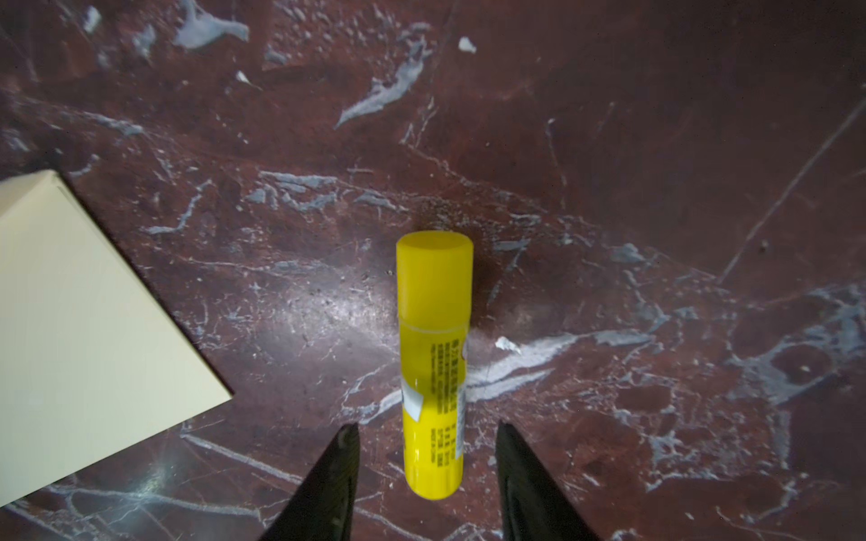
the yellow glue stick est. width - 23mm
depth at the pale envelope - 148mm
longest extent of the yellow glue stick - 100mm
